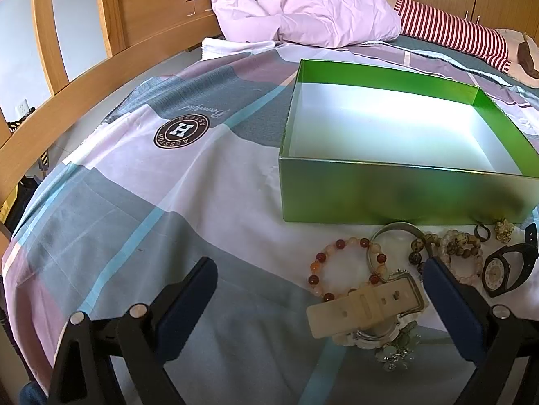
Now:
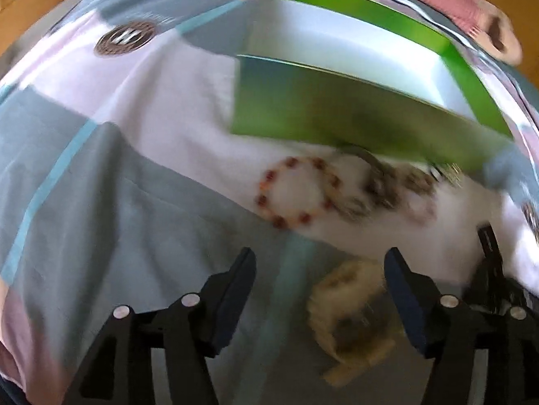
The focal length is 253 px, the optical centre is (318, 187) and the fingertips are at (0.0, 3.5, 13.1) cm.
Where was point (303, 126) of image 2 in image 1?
[348, 210]
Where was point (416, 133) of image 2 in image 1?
[457, 198]
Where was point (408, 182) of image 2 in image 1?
[453, 248]
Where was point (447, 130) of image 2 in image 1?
[488, 189]
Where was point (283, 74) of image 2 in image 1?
[322, 170]
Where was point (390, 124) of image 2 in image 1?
[431, 195]
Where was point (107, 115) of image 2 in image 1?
[173, 205]
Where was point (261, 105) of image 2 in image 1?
[307, 197]
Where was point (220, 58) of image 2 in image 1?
[268, 149]
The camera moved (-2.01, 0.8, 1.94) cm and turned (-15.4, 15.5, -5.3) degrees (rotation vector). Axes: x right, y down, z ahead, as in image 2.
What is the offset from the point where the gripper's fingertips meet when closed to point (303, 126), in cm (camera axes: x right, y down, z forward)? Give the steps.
In image 1: (348, 210)
Lens distortion: small
Without the rotation = (348, 210) rotated by (15.4, -15.5, 5.3) degrees = (280, 141)
Disparity in x = 280 − 303 = -23 px
Pixels from centre = 280 − 318 = -38 px
Depth = (focal length × move right − pixels from centre × move ahead) / disparity = (253 × (-2.01) − (-38) × 1.94) / (-23) = (-508.53 − (-73.72)) / (-23) = -434.81 / (-23) = 18.9 cm
Right of the camera = (x − centre x) × depth / focal length = (303 − 318) × 18.9 / 253 = -1.1 cm
Down from the camera = (y − centre y) × depth / focal length = (126 − 187) × 18.9 / 253 = -4.6 cm
Offset = (right, down, depth) − fingertips = (-1.1, -4.6, 18.9) − (0.0, 3.5, 13.1) = (-1.1, -8.1, 5.8) cm
Between the fingers? no
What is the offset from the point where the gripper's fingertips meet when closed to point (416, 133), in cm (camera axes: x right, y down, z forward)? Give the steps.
In image 1: (457, 198)
Lens distortion: too large to triangulate
Depth ≈ 19.5 cm
Right of the camera ≈ 8.1 cm
Down from the camera ≈ -4.5 cm
Offset = (right, down, depth) − fingertips = (8.1, -4.5, 19.5) − (0.0, 3.5, 13.1) = (8.1, -8.0, 6.4) cm
Between the fingers? no
